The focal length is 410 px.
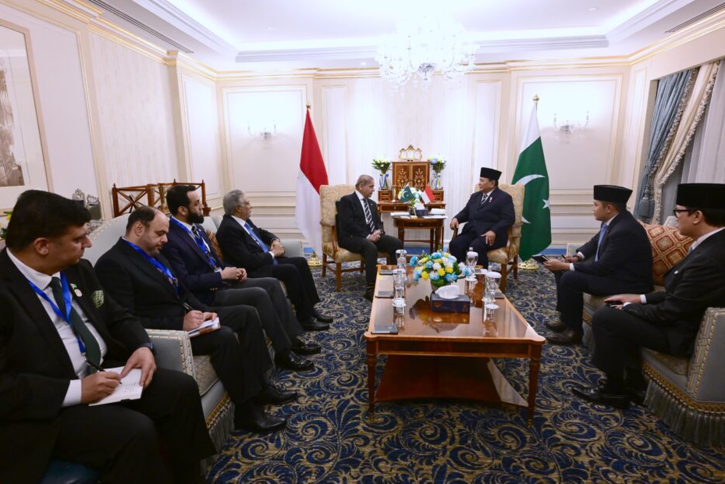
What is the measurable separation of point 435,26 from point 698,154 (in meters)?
3.71

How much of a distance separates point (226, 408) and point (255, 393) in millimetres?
181

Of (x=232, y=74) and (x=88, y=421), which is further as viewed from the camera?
(x=232, y=74)

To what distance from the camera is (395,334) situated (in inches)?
93.7

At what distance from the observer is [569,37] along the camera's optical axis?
5823 millimetres

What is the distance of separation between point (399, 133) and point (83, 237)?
6.04 meters

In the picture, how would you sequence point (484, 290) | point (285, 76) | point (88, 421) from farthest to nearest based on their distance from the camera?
point (285, 76)
point (484, 290)
point (88, 421)

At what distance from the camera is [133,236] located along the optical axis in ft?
7.52

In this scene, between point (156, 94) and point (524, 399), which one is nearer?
point (524, 399)

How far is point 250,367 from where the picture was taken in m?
2.44

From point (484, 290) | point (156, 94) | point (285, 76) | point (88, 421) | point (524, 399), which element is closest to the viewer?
point (88, 421)

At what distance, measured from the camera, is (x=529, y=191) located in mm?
5903

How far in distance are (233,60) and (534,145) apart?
473cm

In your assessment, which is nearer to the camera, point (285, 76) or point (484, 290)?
point (484, 290)

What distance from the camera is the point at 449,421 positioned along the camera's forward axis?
2.48 m

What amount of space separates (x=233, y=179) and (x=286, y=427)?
19.0ft

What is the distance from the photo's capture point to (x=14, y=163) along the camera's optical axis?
346cm

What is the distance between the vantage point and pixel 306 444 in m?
2.30

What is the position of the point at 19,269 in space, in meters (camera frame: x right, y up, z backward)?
(-1.32, -0.11, -1.56)

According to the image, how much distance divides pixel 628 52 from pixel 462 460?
21.8 ft

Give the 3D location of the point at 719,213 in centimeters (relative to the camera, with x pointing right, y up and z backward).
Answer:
(202, 16, -233)

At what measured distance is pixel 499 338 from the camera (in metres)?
2.34

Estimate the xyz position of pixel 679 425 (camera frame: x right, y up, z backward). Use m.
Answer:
(1.79, -1.04, -2.30)
